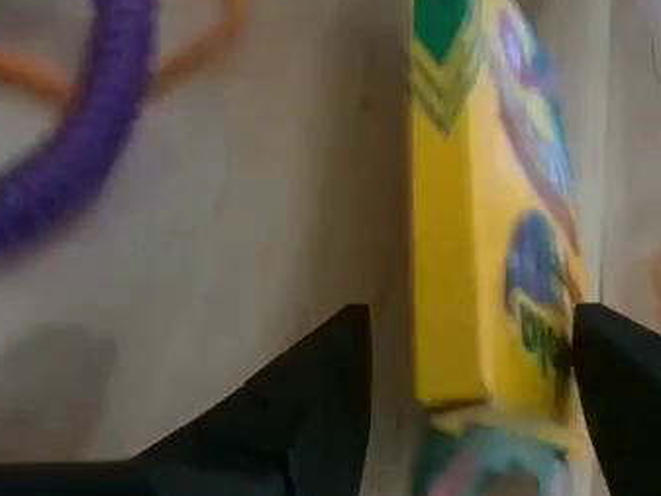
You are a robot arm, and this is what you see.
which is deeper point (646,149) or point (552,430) It's point (646,149).
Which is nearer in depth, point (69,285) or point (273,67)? The nearer one is point (69,285).
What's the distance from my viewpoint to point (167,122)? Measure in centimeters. About 11.5 centimeters from the camera.
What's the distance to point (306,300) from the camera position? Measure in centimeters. Its depth is about 11.7 centimeters.
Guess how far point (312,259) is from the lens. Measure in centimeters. That's 12.0 centimeters.
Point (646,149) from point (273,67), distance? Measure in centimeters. Roughly 12.5 centimeters in a straight line.
